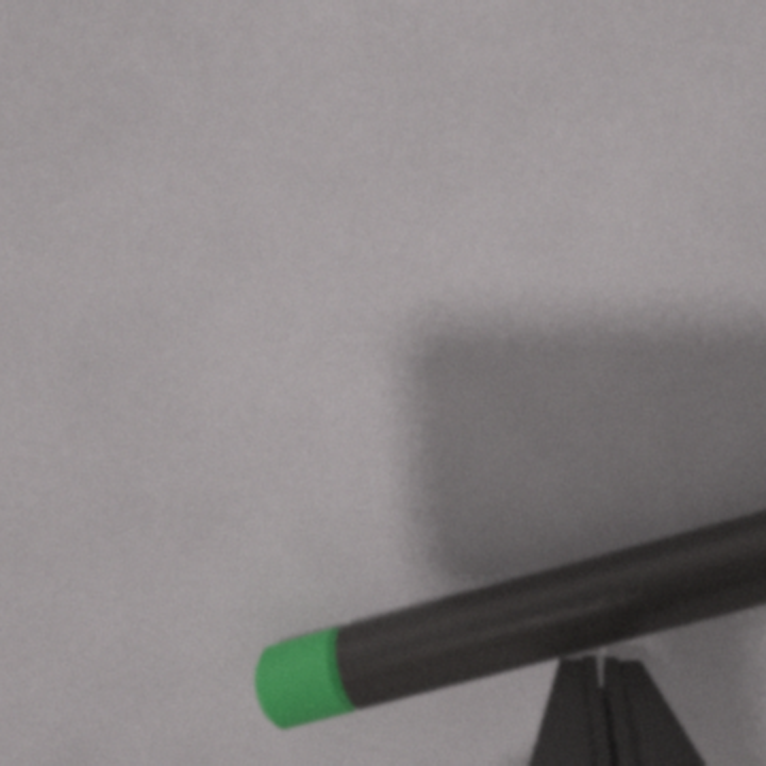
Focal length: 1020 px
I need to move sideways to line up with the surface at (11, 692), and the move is 2.7 inches to the left.
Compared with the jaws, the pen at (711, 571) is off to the right.
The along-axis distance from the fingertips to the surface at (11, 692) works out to 0.4 inches.
